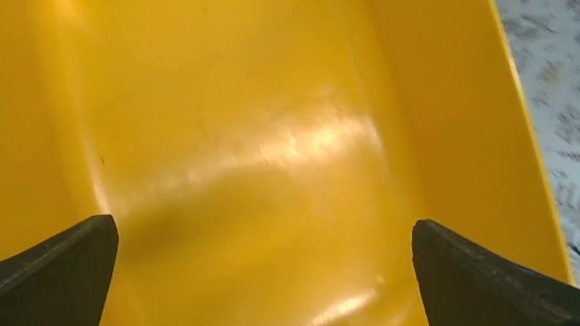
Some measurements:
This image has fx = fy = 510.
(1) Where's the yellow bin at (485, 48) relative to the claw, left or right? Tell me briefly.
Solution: Measured against the claw, the yellow bin at (485, 48) lies right.
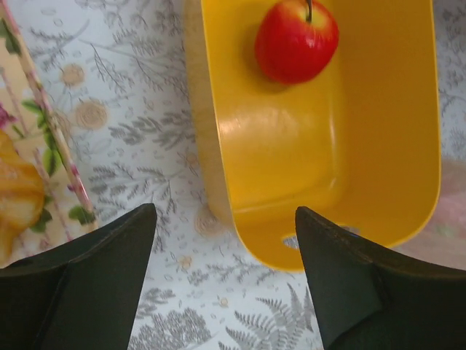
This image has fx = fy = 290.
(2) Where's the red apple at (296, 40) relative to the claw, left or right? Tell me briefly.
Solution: Measured against the claw, the red apple at (296, 40) lies right.
